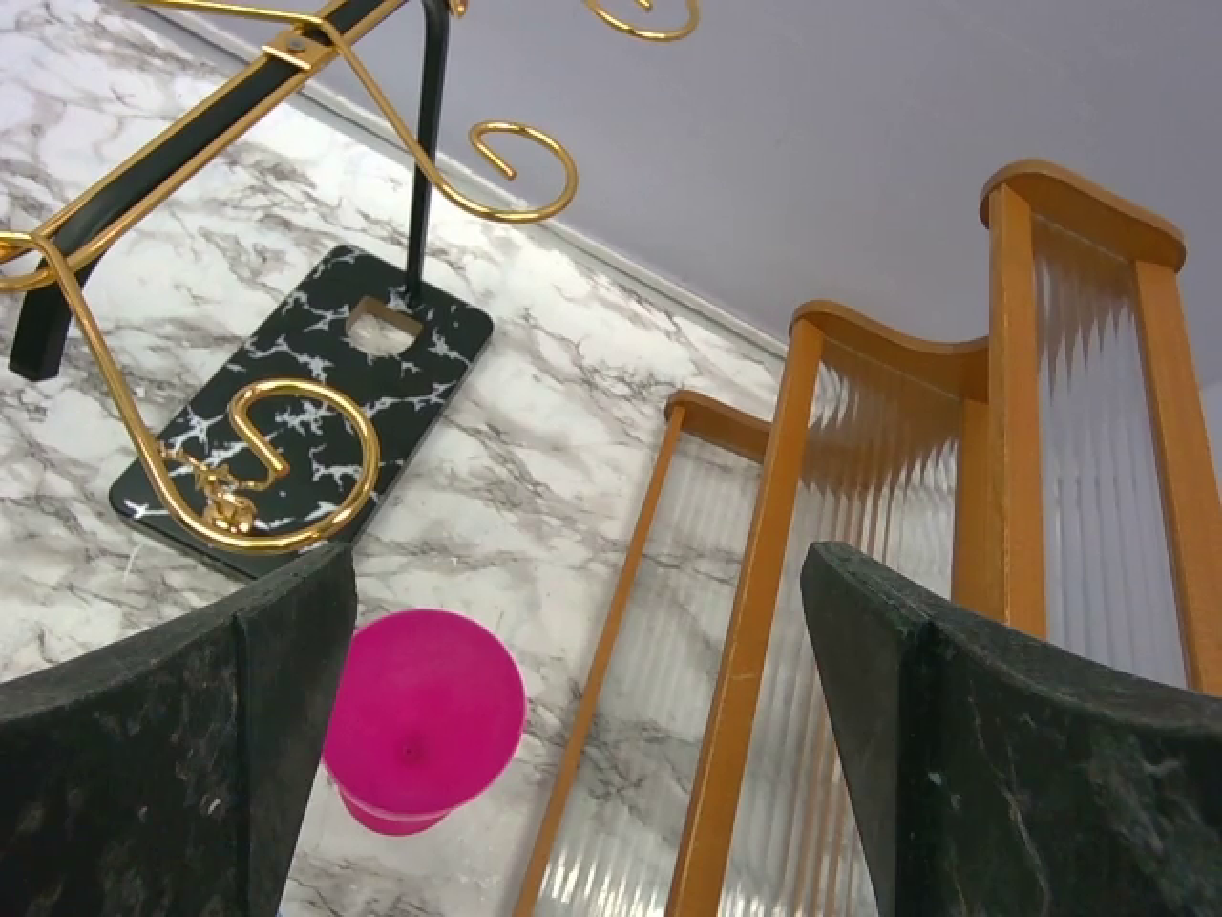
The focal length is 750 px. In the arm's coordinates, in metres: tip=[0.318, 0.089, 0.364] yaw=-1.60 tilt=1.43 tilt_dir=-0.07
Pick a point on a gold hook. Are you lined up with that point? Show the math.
Gold hook: pixel (680, 33)
Spot straight below the gripper: (463, 740)
Offset right in the picture ≈ 0.061 m
Offset up in the picture ≈ 0.306 m
Picture right, in the arm's axes = (cos(yaw), sin(yaw)) = (cos(-1.60), sin(-1.60)) = (-0.029, -1.000)
Picture up, in the arm's axes = (-sin(yaw), cos(yaw)) = (1.000, -0.029)
Move = offset right · picture right + offset up · picture up = 0.061 · (-0.029, -1.000) + 0.306 · (1.000, -0.029) = (0.304, -0.070) m
Target = tip + move = (0.318, 0.089) + (0.304, -0.070) = (0.622, 0.019) m
Distance to move = √(0.304² + (-0.070)²) = 0.312 m
Lined up (within 0.02 m)? 0.312 ≥ 0.02, so no
